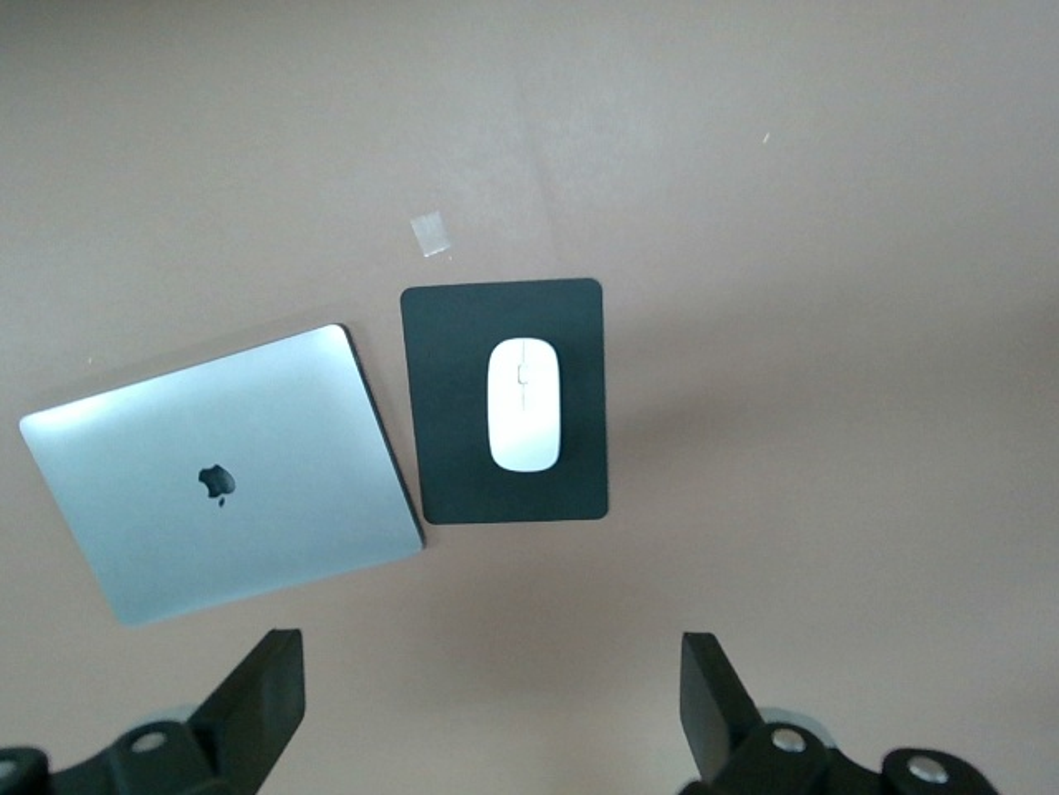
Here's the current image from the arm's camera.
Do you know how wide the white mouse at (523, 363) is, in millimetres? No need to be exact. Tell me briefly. Approximately 54 mm.
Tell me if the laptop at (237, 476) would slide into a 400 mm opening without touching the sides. Yes.
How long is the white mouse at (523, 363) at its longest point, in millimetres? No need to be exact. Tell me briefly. Somewhere around 104 mm.
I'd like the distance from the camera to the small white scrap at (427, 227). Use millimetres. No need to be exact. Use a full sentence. The camera is 499 mm from the small white scrap at (427, 227).
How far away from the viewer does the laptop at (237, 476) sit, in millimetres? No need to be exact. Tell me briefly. It's about 538 mm away.
